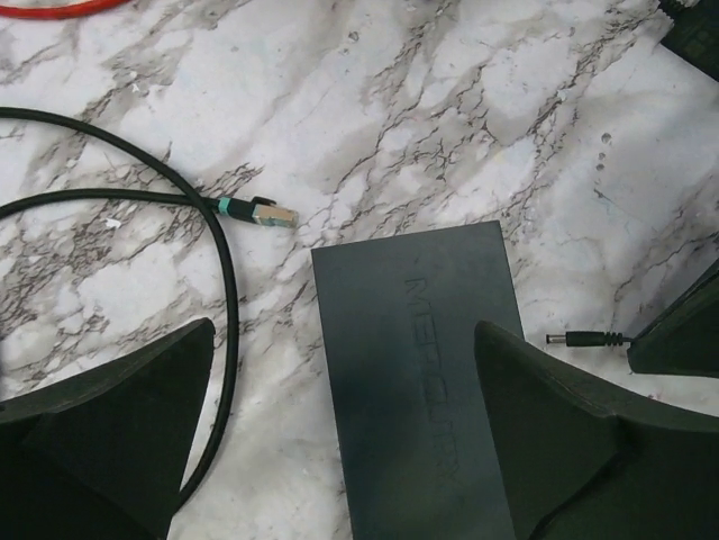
From the lens, point x=662, y=518 is about 60 mm away.
Point x=272, y=233 and point x=24, y=474 sit about 196 mm from each other.
Between point x=335, y=350 and point x=519, y=213, the one that lies farther from the camera is point x=519, y=213.
Along the camera's viewing axis, point x=629, y=224 is 254 mm out.
A string stretched from point x=662, y=518 to point x=629, y=224 would measure 233 mm.
In camera coordinates, point x=457, y=363 has a depth of 218 mm.
